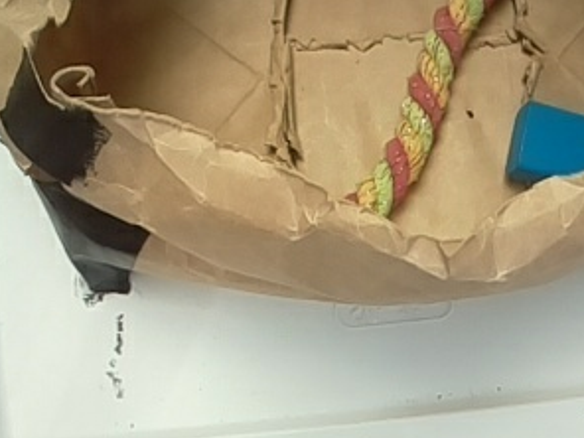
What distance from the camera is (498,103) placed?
0.28 metres

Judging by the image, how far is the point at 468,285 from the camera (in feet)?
0.55

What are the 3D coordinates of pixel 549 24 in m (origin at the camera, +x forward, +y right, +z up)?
(0.291, 0.112, 0.086)

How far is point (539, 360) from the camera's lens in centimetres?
26.9

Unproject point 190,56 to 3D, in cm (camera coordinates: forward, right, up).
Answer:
(30.2, -4.5, 7.2)

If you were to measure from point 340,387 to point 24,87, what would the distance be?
0.17 m

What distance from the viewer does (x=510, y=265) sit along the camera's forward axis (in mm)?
165

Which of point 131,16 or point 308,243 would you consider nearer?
point 308,243

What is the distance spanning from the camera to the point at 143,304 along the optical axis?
11.25 inches

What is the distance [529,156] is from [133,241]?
15.7cm

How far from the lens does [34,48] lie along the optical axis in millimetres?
177

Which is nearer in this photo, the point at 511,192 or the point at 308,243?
the point at 308,243

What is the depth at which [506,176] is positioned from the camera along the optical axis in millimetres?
278

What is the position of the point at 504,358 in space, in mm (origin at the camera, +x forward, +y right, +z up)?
(270, 91, -58)

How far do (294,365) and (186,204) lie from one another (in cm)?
12.4

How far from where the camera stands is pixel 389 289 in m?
0.18

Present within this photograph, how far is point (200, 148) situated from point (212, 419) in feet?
0.47

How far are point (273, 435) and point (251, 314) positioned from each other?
53 millimetres

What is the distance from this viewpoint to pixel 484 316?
0.901 ft

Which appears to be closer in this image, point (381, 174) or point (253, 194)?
point (253, 194)

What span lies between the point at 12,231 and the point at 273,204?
0.18m
